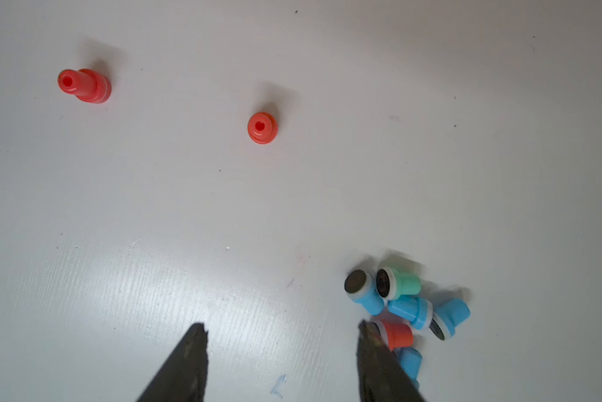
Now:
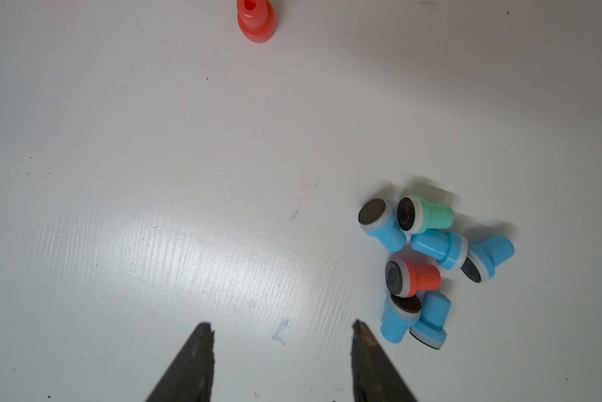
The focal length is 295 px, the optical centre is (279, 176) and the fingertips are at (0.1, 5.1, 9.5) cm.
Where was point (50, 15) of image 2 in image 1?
[90, 120]
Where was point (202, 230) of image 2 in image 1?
[211, 296]
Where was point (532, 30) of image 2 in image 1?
[475, 138]
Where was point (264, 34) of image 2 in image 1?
[268, 139]
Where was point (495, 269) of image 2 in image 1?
[455, 329]
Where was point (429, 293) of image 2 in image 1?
[404, 349]
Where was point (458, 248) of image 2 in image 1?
[425, 311]
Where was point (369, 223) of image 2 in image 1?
[353, 292]
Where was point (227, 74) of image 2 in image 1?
[236, 168]
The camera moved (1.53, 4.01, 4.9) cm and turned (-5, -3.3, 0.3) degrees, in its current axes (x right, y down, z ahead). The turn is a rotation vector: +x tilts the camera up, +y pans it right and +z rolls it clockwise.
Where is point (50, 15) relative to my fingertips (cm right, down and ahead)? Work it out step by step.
In image 1: (90, 120)
Lens distortion: small, but non-square pixels can throw off triangulation
Depth by eye ≈ 21.8 cm
Right of the camera ≈ -17.0 cm
Down from the camera ≈ -11.1 cm
Offset = (right, down, depth) - fingertips = (-17.0, -11.1, 21.8) - (0.1, 5.1, 9.5) = (-17.1, -16.2, 12.3) cm
Between the fingers? no
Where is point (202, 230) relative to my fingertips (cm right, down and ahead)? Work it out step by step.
In image 1: (211, 296)
Lens distortion: small, but non-square pixels can throw off triangulation
Depth by eye ≈ 24.1 cm
Right of the camera ≈ -6.3 cm
Down from the camera ≈ 4.1 cm
Offset = (right, down, depth) - fingertips = (-6.3, 4.1, 24.1) - (0.1, 5.1, 9.5) = (-6.4, -1.0, 14.6) cm
Between the fingers? no
